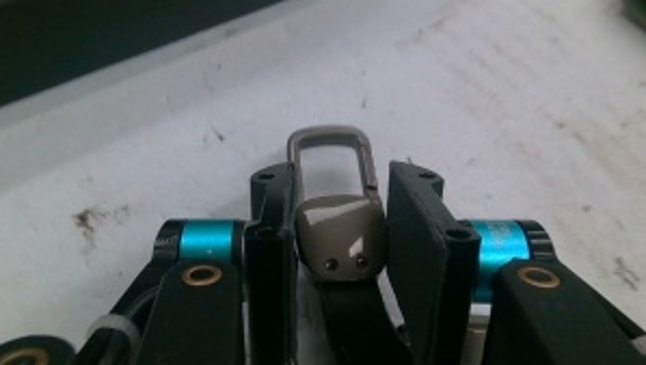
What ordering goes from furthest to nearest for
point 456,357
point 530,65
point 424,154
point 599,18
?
point 599,18 → point 530,65 → point 424,154 → point 456,357

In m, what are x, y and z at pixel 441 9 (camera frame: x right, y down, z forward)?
(0.044, -0.064, 0.179)

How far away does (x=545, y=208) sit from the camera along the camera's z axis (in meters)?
0.14

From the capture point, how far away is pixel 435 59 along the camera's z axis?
0.541 feet

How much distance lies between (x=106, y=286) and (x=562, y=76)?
164 mm

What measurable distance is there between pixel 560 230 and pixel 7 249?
14.6 centimetres

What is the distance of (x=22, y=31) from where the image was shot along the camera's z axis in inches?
4.36

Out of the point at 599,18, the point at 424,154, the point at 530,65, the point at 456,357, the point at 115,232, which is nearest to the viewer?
the point at 456,357

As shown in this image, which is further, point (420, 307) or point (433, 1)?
point (433, 1)

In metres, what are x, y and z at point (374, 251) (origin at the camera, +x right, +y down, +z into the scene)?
(0.011, 0.014, 0.098)

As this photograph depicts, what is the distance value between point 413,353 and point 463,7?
14.2cm

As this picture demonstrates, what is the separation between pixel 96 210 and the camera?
0.11 m

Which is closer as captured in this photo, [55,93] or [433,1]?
[55,93]

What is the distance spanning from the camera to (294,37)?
0.515 ft

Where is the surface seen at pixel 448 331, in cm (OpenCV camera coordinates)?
(2.1, 2.5, 7.9)

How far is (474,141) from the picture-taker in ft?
0.49

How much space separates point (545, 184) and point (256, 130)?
0.09 meters

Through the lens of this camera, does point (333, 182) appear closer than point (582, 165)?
Yes

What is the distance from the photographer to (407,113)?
5.90 inches

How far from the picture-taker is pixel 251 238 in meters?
0.07

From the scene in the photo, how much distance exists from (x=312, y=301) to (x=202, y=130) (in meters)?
0.06

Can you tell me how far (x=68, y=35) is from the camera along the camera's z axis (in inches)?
4.69

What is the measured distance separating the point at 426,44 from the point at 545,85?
0.145 feet
